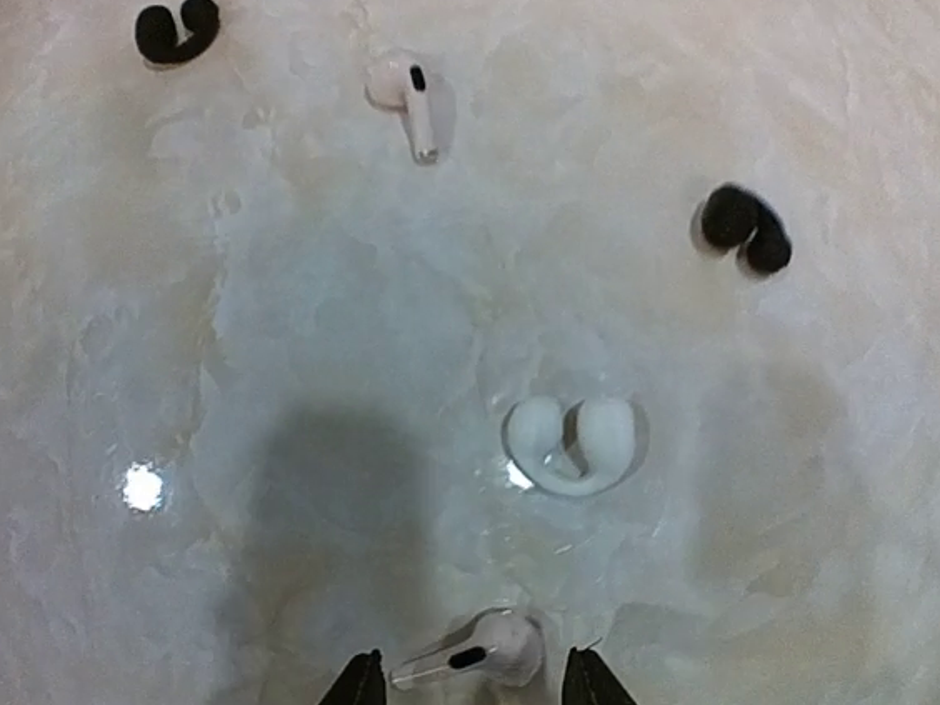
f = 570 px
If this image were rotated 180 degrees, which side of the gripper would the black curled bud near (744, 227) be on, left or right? left
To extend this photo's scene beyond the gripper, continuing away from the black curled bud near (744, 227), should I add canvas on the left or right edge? left
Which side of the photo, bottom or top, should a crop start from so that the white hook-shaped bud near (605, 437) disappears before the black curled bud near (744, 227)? bottom
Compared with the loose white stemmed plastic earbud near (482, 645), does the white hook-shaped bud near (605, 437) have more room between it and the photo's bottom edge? yes
